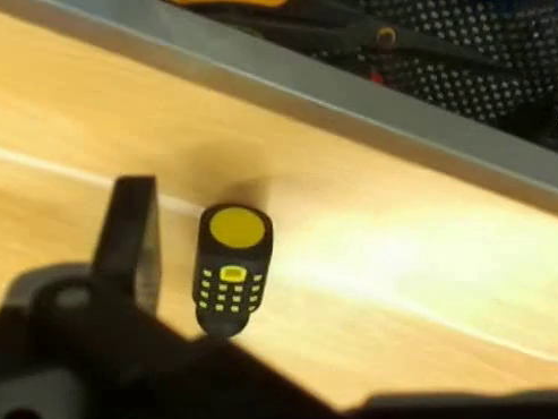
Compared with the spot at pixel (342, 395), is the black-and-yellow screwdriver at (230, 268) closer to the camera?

yes

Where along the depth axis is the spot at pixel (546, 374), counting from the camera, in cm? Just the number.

39.1

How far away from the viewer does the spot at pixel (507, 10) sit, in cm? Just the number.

41.0

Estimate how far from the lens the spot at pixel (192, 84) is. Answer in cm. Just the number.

30.5

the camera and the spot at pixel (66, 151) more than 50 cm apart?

no

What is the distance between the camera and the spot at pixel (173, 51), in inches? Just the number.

12.5

